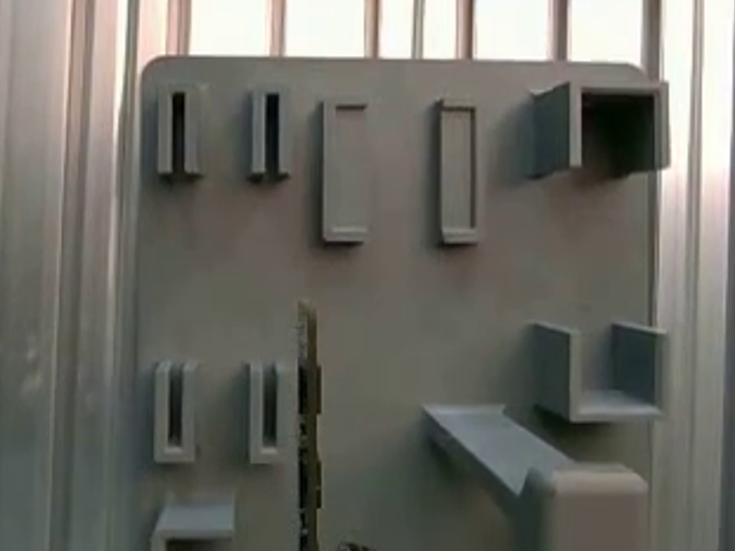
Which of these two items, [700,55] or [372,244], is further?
[700,55]

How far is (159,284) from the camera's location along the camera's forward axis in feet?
1.22

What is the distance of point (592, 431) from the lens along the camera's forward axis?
399mm

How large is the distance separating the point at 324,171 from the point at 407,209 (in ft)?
0.13

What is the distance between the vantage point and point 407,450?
0.39 m

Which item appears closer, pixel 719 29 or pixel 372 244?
pixel 372 244

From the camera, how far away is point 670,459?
41.0 centimetres

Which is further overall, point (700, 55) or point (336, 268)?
point (700, 55)

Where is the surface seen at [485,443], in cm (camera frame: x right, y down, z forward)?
(3.9, 5.7, 33.2)

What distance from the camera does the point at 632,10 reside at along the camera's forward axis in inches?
15.83

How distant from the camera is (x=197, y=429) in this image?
0.37 metres

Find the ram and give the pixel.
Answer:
(308, 422)

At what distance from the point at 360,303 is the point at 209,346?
6.3 centimetres

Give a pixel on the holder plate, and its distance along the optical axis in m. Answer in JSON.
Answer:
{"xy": [440, 325], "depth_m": 0.387}

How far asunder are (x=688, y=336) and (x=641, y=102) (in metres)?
0.10

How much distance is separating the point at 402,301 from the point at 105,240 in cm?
12.3

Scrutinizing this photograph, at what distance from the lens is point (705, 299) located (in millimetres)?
409

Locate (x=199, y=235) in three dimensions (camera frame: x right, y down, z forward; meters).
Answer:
(-0.068, -0.016, 0.372)

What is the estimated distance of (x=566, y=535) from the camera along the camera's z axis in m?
0.25
